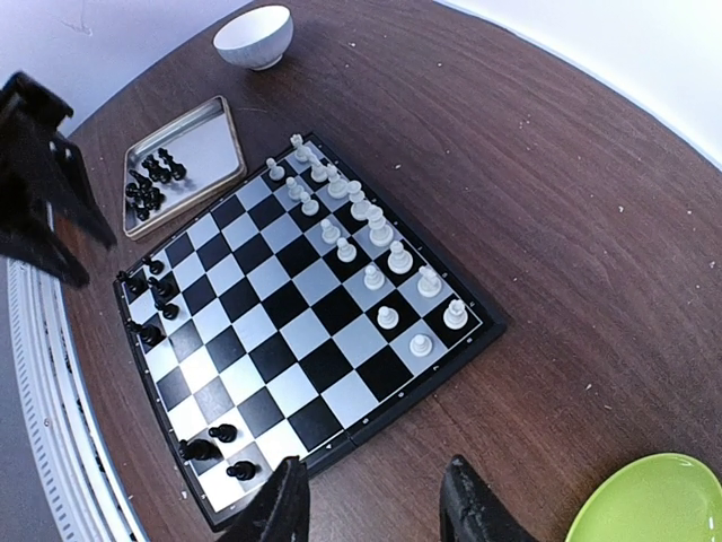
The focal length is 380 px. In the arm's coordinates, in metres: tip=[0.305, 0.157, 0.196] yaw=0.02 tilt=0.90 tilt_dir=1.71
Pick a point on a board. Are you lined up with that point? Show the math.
Board: pixel (276, 350)
Going straight down, the gripper lands at: (411, 459)
Offset right in the picture ≈ -0.101 m
Offset up in the picture ≈ 0.085 m
Picture right, in the arm's axes = (cos(yaw), sin(yaw)) = (cos(0.02), sin(0.02)) = (1.000, 0.020)
Picture up, in the arm's axes = (-sin(yaw), cos(yaw)) = (-0.020, 1.000)
Move = offset right × picture right + offset up × picture up = -0.101 × (1.000, 0.020) + 0.085 × (-0.020, 1.000) = (-0.103, 0.083) m
Target = tip + move = (0.305, 0.157) + (-0.103, 0.083) = (0.202, 0.240) m
Distance to move = √((-0.103)² + 0.083²) = 0.132 m
Lined up (within 0.02 m)? 0.132 ≥ 0.02, so no
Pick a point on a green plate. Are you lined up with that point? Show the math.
Green plate: pixel (666, 497)
Going straight down, the gripper lands at: (411, 459)
Offset right in the picture ≈ 0.197 m
Offset up in the picture ≈ -0.062 m
Picture right, in the arm's axes = (cos(yaw), sin(yaw)) = (cos(0.02), sin(0.02)) = (1.000, 0.020)
Picture up, in the arm's axes = (-sin(yaw), cos(yaw)) = (-0.020, 1.000)
Move = offset right × picture right + offset up × picture up = 0.197 × (1.000, 0.020) + (-0.062) × (-0.020, 1.000) = (0.198, -0.058) m
Target = tip + move = (0.305, 0.157) + (0.198, -0.058) = (0.503, 0.099) m
Distance to move = √(0.198² + (-0.058)²) = 0.206 m
Lined up (within 0.02 m)? 0.206 ≥ 0.02, so no
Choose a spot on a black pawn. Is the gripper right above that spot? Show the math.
Black pawn: pixel (244, 469)
Going straight down, the gripper lands at: (411, 459)
Offset right in the picture ≈ -0.123 m
Offset up in the picture ≈ -0.011 m
Picture right, in the arm's axes = (cos(yaw), sin(yaw)) = (cos(0.02), sin(0.02)) = (1.000, 0.020)
Picture up, in the arm's axes = (-sin(yaw), cos(yaw)) = (-0.020, 1.000)
Move = offset right × picture right + offset up × picture up = -0.123 × (1.000, 0.020) + (-0.011) × (-0.020, 1.000) = (-0.123, -0.013) m
Target = tip + move = (0.305, 0.157) + (-0.123, -0.013) = (0.182, 0.144) m
Distance to move = √((-0.123)² + (-0.013)²) = 0.124 m
Lined up (within 0.02 m)? 0.124 ≥ 0.02, so no
